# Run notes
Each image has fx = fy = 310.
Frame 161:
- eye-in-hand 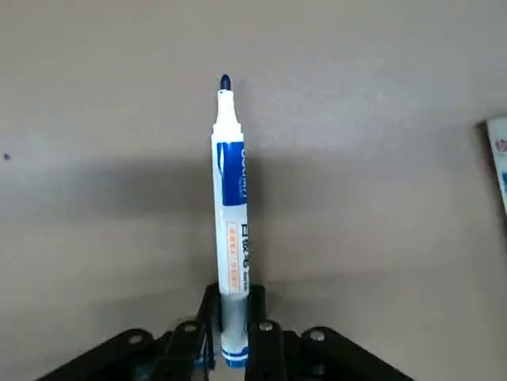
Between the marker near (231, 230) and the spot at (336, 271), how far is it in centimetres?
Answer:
6
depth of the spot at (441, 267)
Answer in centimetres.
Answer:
15
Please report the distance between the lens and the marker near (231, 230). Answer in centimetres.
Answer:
14
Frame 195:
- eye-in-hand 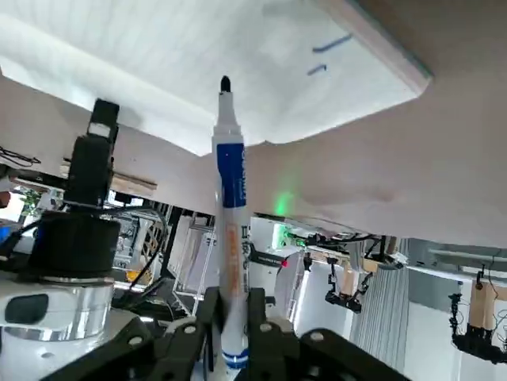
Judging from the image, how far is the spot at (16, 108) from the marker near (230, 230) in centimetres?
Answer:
43
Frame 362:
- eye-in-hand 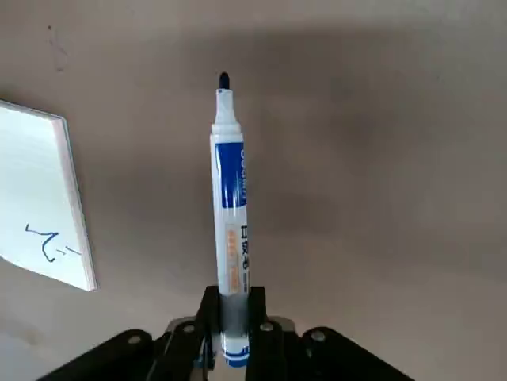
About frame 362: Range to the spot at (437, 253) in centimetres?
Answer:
20
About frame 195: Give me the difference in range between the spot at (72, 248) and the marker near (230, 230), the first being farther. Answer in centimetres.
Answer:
15
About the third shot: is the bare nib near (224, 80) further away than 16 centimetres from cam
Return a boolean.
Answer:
False
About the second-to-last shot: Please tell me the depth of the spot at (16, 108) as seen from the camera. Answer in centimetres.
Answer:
40
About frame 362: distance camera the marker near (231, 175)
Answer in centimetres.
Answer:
13
